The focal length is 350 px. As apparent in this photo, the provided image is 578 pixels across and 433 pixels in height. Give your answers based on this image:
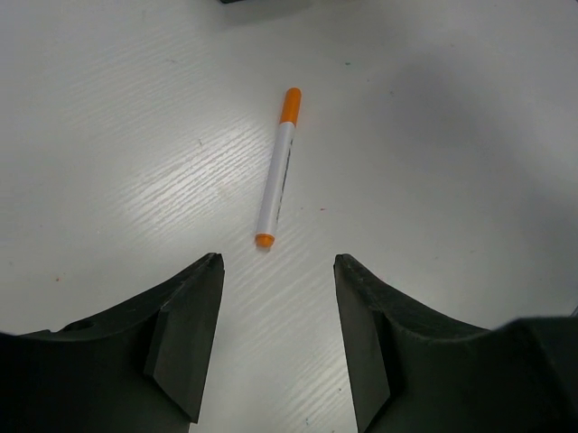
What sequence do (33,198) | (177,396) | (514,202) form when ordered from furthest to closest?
(514,202), (33,198), (177,396)

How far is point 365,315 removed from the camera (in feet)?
0.297

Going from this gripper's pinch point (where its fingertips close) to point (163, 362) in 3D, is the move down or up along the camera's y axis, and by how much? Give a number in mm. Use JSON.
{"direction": "down", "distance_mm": 17}

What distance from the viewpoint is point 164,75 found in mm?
255

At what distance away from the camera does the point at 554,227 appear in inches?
12.33

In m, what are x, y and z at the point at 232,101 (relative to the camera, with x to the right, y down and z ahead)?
(-0.044, -0.090, 0.263)

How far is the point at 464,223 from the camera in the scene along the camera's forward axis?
0.951 feet

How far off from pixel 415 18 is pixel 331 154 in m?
0.174

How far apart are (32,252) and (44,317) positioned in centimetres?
3.9

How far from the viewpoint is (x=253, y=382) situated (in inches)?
8.74

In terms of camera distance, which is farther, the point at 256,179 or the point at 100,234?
the point at 256,179

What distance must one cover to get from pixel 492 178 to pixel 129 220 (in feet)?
0.968

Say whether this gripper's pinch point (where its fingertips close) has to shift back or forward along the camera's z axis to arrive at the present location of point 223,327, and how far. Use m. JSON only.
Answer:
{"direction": "forward", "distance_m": 0.076}

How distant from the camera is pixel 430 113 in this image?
30.7 centimetres

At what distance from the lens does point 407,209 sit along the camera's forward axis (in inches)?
10.99

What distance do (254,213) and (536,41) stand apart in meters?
0.356

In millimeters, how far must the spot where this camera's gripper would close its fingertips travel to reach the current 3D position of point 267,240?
90

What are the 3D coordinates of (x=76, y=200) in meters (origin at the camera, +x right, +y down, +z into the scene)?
(-0.136, -0.013, 0.221)

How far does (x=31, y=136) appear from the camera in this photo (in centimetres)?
22.3

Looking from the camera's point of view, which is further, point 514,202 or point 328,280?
point 514,202

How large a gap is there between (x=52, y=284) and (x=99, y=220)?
45 mm

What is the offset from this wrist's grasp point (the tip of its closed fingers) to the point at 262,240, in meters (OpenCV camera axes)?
(-0.014, -0.004, 0.089)

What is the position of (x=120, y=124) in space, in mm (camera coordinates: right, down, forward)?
(-116, -66, 239)

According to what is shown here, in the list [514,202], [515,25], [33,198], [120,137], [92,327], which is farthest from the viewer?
[515,25]

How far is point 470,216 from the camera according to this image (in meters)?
0.293

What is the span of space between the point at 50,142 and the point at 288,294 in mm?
184

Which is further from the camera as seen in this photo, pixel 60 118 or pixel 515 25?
pixel 515 25
